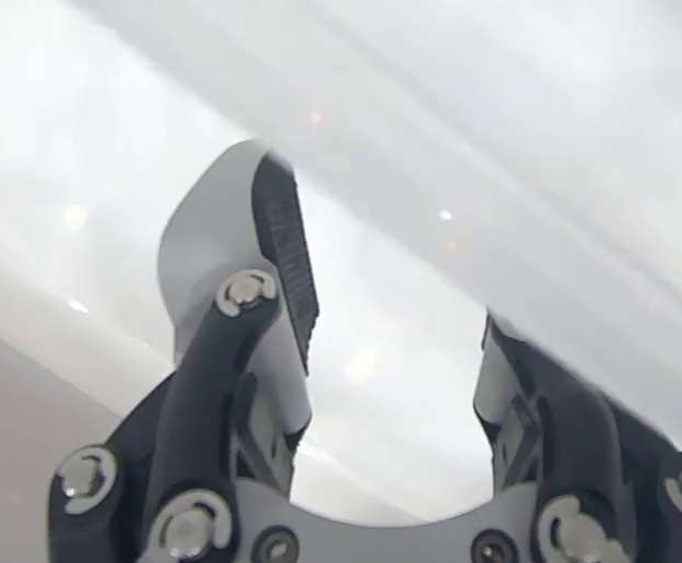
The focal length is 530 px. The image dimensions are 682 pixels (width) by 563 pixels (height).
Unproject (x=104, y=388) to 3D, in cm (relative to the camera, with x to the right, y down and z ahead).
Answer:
(-9.6, 4.3, 22.2)

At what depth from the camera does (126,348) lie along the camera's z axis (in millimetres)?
224

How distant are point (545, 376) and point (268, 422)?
0.147 ft

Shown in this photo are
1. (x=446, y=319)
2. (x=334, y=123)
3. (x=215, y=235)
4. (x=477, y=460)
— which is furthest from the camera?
(x=477, y=460)

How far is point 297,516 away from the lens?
6.8 centimetres

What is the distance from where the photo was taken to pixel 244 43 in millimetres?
128

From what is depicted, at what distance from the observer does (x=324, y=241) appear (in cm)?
17.0

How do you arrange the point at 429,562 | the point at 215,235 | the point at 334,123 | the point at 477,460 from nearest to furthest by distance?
the point at 429,562 < the point at 215,235 < the point at 334,123 < the point at 477,460

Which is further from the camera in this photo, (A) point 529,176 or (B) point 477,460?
(B) point 477,460

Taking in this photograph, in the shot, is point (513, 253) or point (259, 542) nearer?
point (259, 542)

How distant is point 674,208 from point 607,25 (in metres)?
0.055

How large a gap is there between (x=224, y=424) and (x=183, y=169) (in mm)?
109

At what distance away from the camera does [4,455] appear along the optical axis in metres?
0.190

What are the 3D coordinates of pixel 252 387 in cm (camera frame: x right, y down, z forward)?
(-1.4, 1.6, 8.6)

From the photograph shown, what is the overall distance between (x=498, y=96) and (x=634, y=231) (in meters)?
0.056

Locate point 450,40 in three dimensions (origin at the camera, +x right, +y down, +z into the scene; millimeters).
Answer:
(27, -59, 120)

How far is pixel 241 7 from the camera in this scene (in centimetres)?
12.3

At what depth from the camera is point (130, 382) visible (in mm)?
226

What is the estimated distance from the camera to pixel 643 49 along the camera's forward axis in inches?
4.36

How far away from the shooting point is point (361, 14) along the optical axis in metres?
0.121

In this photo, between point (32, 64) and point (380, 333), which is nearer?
point (32, 64)

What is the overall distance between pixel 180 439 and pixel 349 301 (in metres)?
0.112

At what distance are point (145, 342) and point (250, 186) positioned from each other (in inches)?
5.63
